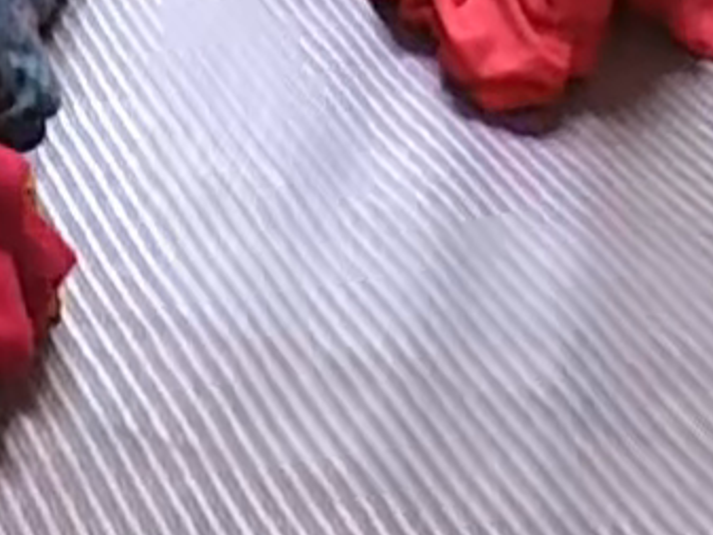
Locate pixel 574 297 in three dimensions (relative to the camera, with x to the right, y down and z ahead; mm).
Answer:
(95, 12, 724)

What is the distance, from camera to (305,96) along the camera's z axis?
0.796 meters

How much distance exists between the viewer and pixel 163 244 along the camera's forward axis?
0.706m

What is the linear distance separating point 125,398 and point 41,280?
0.191 ft

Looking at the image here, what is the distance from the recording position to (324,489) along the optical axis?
2.059 feet

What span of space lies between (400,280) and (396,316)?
0.89 inches

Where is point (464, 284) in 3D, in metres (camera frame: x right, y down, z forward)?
(0.047, 0.007, 0.719)

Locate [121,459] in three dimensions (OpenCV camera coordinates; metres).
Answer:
(-0.091, 0.075, 0.622)

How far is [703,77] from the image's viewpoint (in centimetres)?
83.7

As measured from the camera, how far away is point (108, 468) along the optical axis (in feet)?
2.028

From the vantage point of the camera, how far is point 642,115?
0.820 m

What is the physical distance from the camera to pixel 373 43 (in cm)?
82.9

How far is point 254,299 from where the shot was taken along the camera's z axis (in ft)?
2.269

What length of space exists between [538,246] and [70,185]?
21.4cm

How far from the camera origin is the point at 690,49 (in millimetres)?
842

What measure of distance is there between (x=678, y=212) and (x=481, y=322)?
0.420ft

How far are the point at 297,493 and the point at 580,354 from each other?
15.0 cm

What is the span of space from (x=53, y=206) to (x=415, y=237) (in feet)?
0.539
